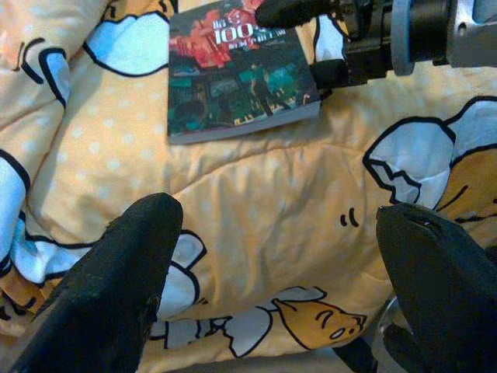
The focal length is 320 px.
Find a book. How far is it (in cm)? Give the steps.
Location: (241, 78)
Edges: (169, 79), (303, 54)
Size in the image = sqrt((303 - 169)^2 + (79 - 54)^2) = 136 px
True size ≈ 13.8 cm
Distance from the camera = focal length * true size / size in the image = 320 * 13.8 / 136 = 32.5 cm
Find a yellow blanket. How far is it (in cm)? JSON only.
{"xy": [276, 272], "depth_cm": 36.6}
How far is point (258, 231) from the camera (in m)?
0.322
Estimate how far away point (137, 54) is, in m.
0.354
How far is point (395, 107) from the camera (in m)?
0.319
